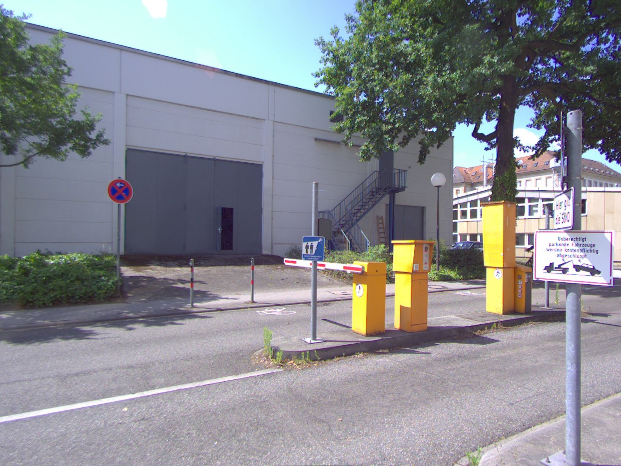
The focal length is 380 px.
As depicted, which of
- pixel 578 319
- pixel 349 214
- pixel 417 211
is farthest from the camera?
pixel 417 211

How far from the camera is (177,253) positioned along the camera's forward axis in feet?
51.0

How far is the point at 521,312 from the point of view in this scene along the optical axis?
695 cm

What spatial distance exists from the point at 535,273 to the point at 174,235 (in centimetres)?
1600

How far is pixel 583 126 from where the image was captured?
2.12 meters

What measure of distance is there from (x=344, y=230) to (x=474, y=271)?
7.40m

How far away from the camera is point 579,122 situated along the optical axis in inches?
90.3

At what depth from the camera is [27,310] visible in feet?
25.6

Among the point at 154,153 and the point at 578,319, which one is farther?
the point at 154,153

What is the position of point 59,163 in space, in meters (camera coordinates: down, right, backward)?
(-2.49, -9.31, -14.61)

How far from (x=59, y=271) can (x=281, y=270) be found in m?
6.55

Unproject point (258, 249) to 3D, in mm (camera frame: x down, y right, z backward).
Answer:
(745, -2474, -18287)

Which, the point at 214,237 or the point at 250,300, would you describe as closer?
the point at 250,300

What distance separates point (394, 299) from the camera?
5.91 m

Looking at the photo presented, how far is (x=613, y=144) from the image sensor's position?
16.3 metres

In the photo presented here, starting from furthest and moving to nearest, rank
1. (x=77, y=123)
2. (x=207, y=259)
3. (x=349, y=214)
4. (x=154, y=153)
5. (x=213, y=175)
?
(x=349, y=214), (x=213, y=175), (x=154, y=153), (x=207, y=259), (x=77, y=123)

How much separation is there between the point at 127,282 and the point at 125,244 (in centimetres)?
581

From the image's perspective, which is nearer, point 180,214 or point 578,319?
point 578,319

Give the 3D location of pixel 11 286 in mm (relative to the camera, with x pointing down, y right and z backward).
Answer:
(1080, -6291, -8300)

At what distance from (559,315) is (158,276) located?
1023 centimetres

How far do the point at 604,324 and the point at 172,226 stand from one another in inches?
592

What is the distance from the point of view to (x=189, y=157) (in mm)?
16847

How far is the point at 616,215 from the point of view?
26.9m
